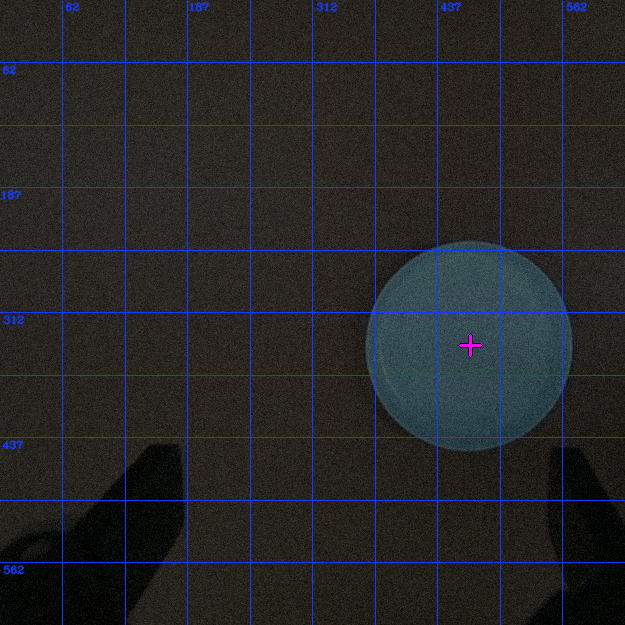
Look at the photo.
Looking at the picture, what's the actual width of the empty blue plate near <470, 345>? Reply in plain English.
Around 7.4 inches across.

